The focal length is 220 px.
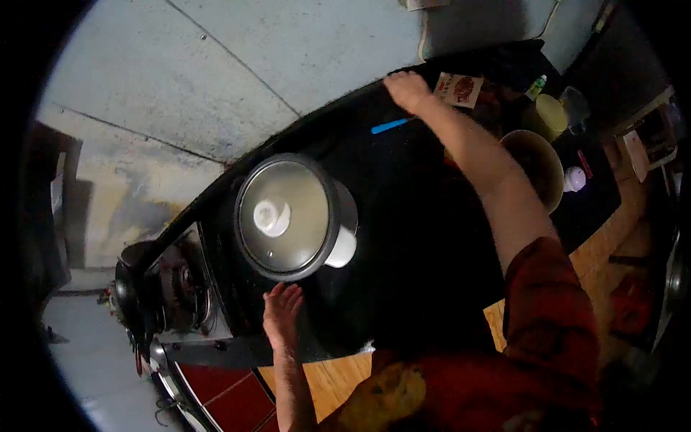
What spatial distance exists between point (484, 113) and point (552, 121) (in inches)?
6.83

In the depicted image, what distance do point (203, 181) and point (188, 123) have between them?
244mm

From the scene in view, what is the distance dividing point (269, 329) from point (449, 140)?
44.2 cm

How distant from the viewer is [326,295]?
0.461 meters

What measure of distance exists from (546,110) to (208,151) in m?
0.774

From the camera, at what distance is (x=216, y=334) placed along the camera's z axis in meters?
0.445

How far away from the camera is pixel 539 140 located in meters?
0.294

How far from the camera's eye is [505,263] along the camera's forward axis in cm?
19.3

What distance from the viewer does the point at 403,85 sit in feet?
1.186

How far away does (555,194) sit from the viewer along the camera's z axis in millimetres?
298

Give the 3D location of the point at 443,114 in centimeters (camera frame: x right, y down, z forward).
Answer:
(13.1, -15.6, 30.5)

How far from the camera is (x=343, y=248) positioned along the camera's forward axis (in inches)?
12.85

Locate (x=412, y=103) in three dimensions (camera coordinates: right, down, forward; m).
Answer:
(0.093, -0.199, 0.354)

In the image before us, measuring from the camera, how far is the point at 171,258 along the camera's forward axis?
1.522 feet

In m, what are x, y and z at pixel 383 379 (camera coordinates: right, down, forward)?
(0.035, 0.241, 0.257)

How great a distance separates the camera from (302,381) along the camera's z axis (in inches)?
13.20

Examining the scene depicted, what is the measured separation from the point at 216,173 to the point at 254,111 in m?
0.237
